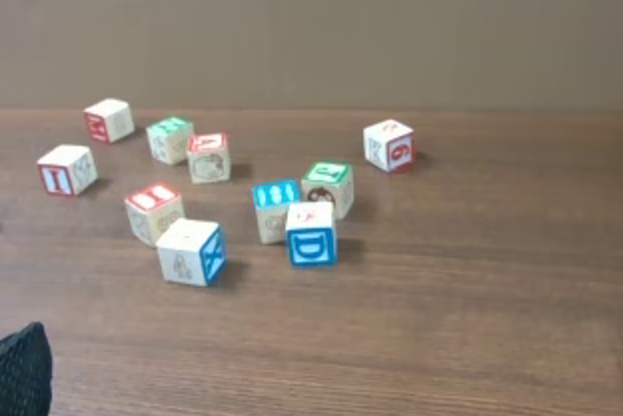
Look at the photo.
If a robot that mixes up left and right were told to grab the one on the right in this view, which of the red-faced cube at column 390, row 137 or the blue-faced cube at column 190, row 243 would it grab? Answer in JSON.
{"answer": "the blue-faced cube"}

After mirroring the image left-to-right, which would appear higher, the red-faced cube at column 390, row 137 or the blue-faced cube at column 190, row 243? Answer in JSON.
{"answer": "the red-faced cube"}

If a tracker's offset is estimated x minus true x (rightward positive), and it put the estimate on the blue-faced cube at column 190, row 243 when the truth was the red-faced cube at column 390, row 137, is the offset positive or negative? Answer in JSON.
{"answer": "negative"}

If your eyes travel down the frame, which of the red-faced cube at column 390, row 137 or the blue-faced cube at column 190, row 243 is the final one they meet? Answer in JSON.
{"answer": "the blue-faced cube"}

